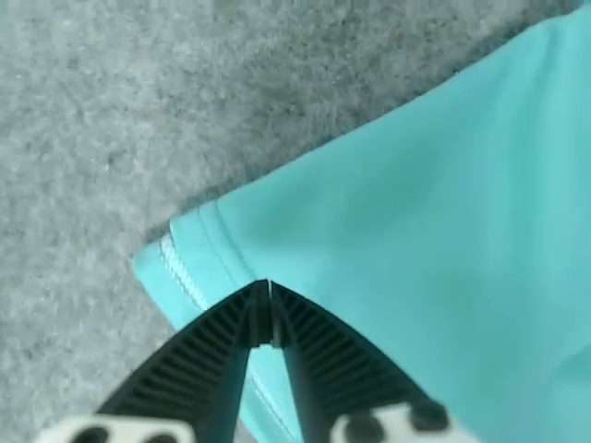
Tell me the distance between the camera and pixel (70, 115). I need it in centimetres. Round it. Write numbers in words.

Fifteen centimetres

Looking at this photo, what's the depth of pixel (382, 316)? I need it in centimetres. Round it. Write numbers in words.

Fourteen centimetres

how far away is pixel (16, 416) from the camera in this shot
I need it in centimetres. Round it. Write numbers in words.

Seventeen centimetres

What's the z-distance of pixel (452, 49) from the camera? I need it in centimetres. Round it. Write numbers in words.

Fourteen centimetres

Estimate the camera's range to pixel (65, 89). I need it in centimetres. Round it. Write numbers in words.

Fifteen centimetres

Estimate the distance between the camera and pixel (486, 70). I need it in centimetres. Round it. Write numbers in words.

Thirteen centimetres

